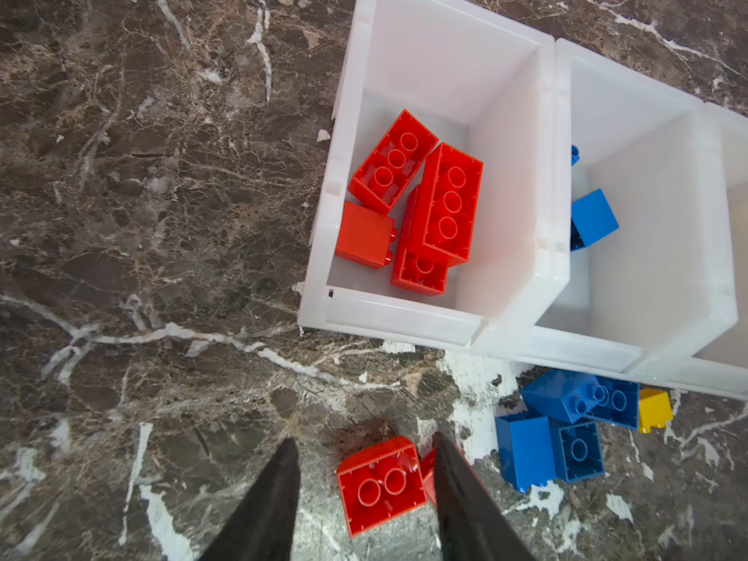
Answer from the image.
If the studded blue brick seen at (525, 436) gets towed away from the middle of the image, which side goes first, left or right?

Right

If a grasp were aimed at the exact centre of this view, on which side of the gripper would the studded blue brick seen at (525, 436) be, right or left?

Right

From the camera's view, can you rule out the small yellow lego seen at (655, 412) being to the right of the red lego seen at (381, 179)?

No

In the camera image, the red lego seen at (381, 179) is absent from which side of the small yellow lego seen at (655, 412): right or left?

Right

